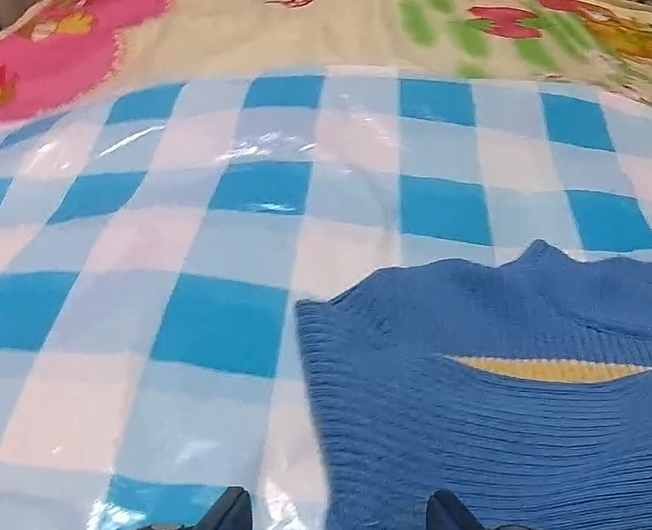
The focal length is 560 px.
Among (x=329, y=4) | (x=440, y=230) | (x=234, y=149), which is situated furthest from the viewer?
(x=329, y=4)

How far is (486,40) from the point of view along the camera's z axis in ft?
1.99

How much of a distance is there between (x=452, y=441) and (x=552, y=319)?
0.319 feet

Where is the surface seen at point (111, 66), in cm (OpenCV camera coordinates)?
(-23.8, -23.3, 57.0)

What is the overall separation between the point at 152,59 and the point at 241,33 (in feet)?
0.35

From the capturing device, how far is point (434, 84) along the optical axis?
0.41 meters

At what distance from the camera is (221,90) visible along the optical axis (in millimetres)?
412

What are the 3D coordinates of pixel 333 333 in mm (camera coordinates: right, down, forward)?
(3, 29, 239)

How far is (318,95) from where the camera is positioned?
398 mm

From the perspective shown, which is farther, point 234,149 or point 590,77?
point 590,77

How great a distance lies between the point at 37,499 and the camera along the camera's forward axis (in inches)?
6.81

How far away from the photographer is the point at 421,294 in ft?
0.86

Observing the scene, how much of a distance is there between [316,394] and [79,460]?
0.10 meters

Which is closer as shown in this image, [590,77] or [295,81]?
[295,81]

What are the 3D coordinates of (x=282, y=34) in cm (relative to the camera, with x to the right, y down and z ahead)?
(-5.0, -26.5, 59.5)

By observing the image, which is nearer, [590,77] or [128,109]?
[128,109]

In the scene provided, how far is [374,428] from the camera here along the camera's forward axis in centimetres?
19.6

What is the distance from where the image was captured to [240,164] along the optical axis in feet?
1.15

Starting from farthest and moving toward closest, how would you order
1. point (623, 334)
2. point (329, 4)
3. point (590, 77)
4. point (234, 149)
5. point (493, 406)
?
point (329, 4) → point (590, 77) → point (234, 149) → point (623, 334) → point (493, 406)

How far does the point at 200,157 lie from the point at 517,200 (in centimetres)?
20.6

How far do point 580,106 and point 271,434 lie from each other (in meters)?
0.36

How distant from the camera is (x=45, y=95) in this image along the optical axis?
529 millimetres

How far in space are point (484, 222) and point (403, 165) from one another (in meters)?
0.07
